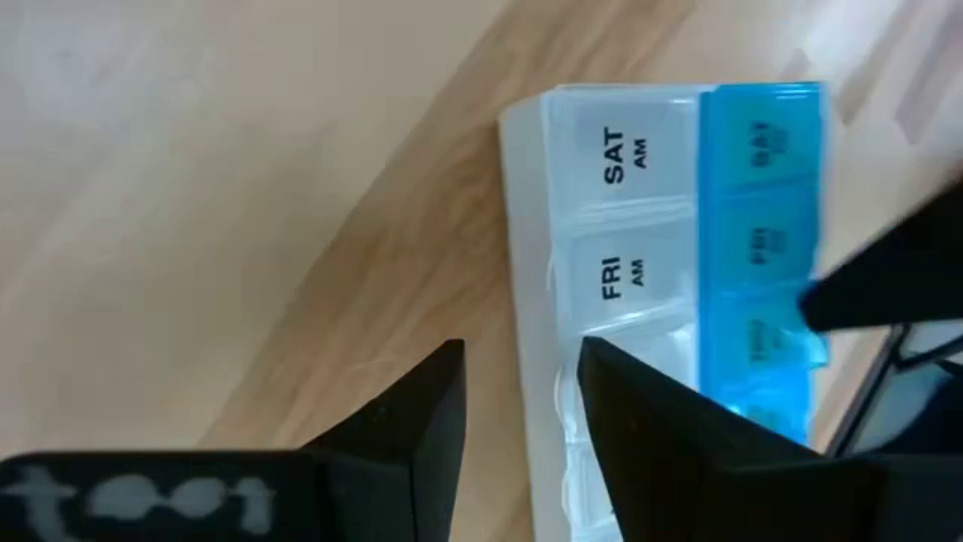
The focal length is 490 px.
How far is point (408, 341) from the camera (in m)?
0.12
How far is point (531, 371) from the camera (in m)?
0.13
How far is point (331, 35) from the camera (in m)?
0.10
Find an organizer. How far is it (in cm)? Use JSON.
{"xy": [664, 173], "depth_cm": 11.9}
